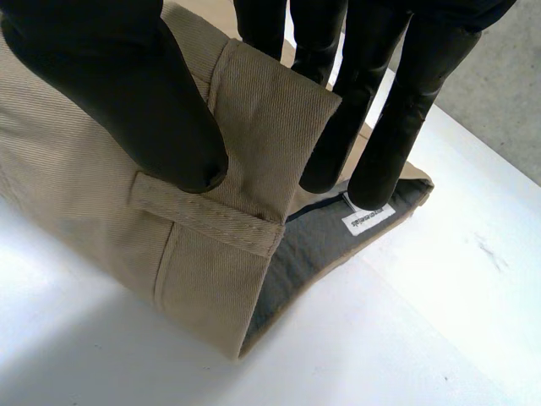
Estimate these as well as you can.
Input: Could you tell me how far apart the point at <462, 392> and the point at <531, 162> really are?
A) 57.4 cm
B) 33.2 cm
C) 99.2 cm
Output: A
Input: ok so the point at <296, 341> and the point at <494, 142>, which one is further away from the camera in this shot
A) the point at <296, 341>
B) the point at <494, 142>
Output: B
Input: Distance, the point at <494, 142> to the point at <42, 327>?
A) 15.3 cm
B) 33.7 cm
C) 74.2 cm
D) 7.0 cm
Output: C
Input: in the picture how much farther away the point at <462, 392> is than the point at <300, 393>
A) 4.5 cm
B) 7.7 cm
C) 2.7 cm
Output: A
Input: Can you measure the point at <452, 322> to the point at <296, 341>?
A) 14.0 cm
B) 6.8 cm
Output: A
Input: Tell me how far into the scene the point at <531, 162> sits, measured from the camera.
A) 129.0 cm
B) 272.4 cm
C) 574.9 cm
D) 61.1 cm
Output: D
